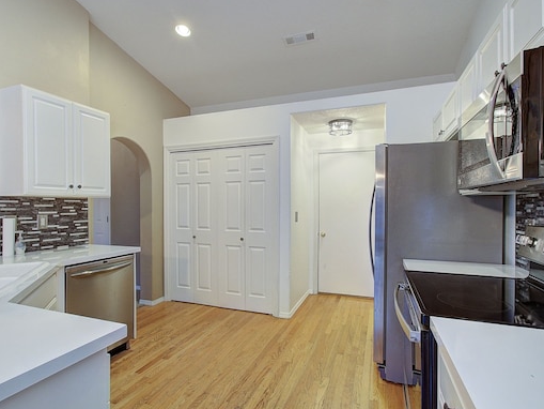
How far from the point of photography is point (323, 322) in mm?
3169

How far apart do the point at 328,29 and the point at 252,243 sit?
2415 mm

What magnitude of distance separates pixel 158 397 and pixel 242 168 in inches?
94.6

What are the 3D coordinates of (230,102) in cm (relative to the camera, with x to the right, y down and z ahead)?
(-63, -154, 442)

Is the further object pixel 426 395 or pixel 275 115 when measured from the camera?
pixel 275 115

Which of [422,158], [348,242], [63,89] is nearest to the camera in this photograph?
[422,158]

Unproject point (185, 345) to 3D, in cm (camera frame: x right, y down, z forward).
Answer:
(-80, 129, 263)

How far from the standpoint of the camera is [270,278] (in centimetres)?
337

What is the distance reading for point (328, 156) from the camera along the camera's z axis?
13.7ft

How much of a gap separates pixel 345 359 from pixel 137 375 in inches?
65.1

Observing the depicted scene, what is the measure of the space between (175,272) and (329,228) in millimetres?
2214

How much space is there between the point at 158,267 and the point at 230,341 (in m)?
1.62

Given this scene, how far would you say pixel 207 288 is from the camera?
3680mm

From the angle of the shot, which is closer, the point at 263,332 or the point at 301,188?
the point at 263,332

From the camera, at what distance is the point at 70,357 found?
2.29 feet

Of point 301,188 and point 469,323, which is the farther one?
point 301,188

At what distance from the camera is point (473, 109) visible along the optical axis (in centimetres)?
150

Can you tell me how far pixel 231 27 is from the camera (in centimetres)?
303

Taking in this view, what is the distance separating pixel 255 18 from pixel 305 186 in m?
1.98

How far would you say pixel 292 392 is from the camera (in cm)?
198

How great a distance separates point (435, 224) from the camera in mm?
2002

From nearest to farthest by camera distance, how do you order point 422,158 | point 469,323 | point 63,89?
point 469,323
point 422,158
point 63,89

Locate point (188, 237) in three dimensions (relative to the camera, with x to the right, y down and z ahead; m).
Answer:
(-1.09, 0.43, 3.79)
